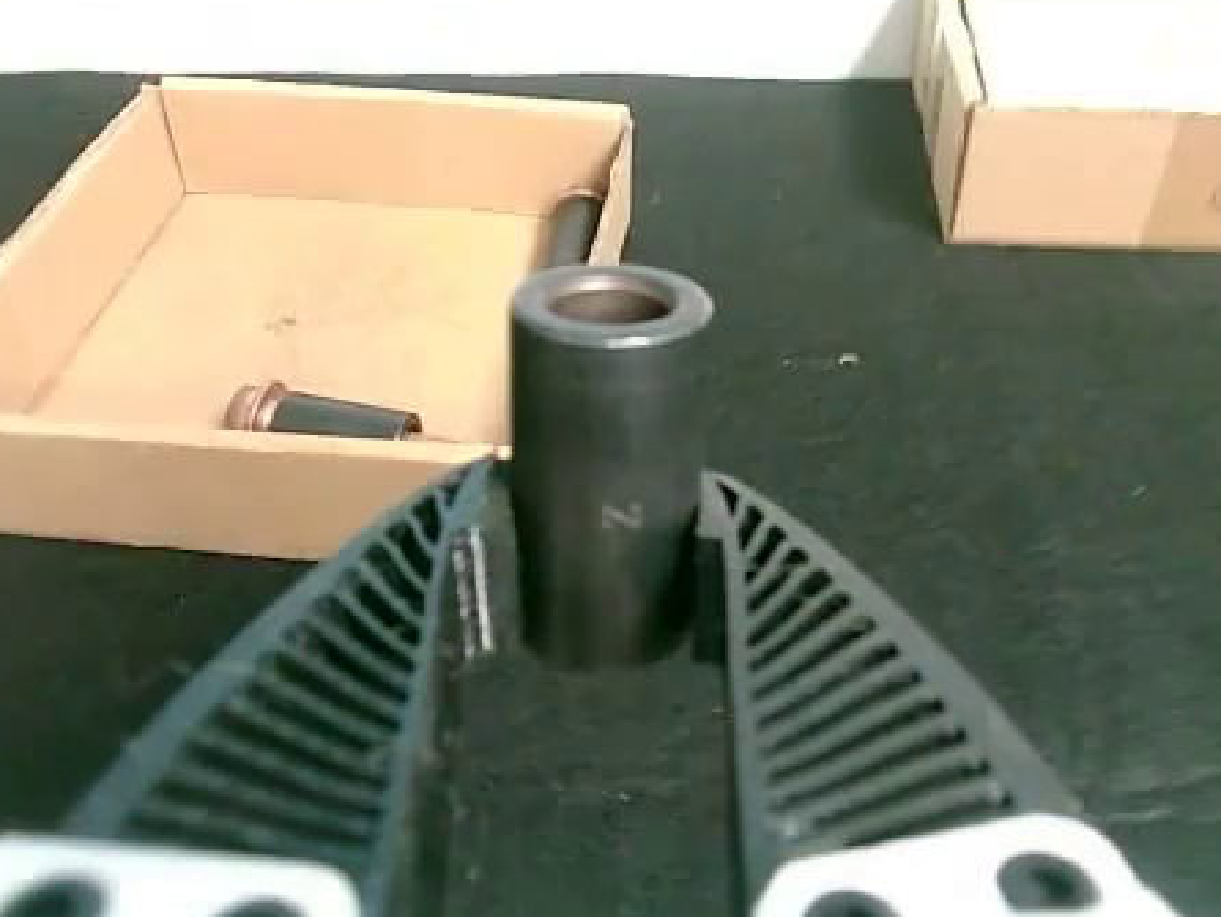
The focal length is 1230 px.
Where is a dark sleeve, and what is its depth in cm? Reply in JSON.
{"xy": [611, 420], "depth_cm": 11.4}
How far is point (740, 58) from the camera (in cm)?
48.8
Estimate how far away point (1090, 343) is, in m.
0.369
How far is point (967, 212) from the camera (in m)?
0.397
